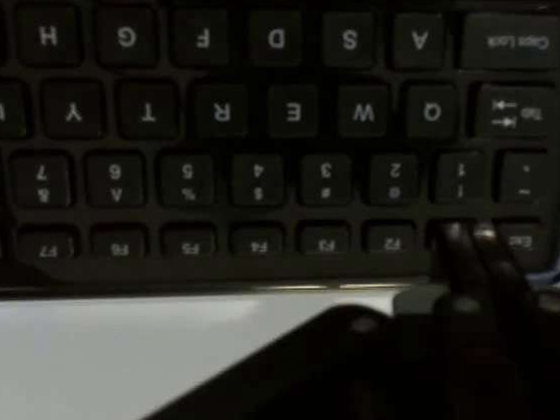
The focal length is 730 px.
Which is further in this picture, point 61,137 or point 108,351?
point 108,351

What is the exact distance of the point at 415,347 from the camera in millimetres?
123

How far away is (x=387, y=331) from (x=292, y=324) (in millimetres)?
118

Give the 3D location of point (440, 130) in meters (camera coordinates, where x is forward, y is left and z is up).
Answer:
(0.200, -0.044, 0.022)

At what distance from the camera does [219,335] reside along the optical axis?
23.9 centimetres

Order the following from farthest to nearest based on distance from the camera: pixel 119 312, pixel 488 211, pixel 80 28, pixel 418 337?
1. pixel 119 312
2. pixel 488 211
3. pixel 80 28
4. pixel 418 337

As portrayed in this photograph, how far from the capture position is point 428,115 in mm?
199

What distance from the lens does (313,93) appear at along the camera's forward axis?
19.5cm

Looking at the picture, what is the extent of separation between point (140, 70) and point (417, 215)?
8.6 cm

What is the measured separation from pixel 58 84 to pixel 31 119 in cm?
1.3

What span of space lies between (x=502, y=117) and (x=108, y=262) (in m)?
0.117

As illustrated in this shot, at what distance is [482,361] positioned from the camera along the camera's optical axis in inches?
4.00

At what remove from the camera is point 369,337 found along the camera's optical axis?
0.384 feet

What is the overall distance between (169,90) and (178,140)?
0.014m

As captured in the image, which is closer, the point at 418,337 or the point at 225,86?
the point at 418,337

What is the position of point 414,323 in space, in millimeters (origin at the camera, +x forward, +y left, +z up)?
(129, -24, -20)

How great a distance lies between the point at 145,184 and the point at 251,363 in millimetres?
101

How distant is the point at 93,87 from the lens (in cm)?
19.2

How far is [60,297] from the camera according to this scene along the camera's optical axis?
8.40 inches

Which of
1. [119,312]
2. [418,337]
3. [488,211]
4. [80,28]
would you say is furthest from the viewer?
[119,312]

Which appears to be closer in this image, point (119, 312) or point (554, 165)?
point (554, 165)

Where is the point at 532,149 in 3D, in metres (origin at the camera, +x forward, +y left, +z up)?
(0.205, -0.072, 0.017)

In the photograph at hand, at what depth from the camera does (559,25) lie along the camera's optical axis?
0.635 feet
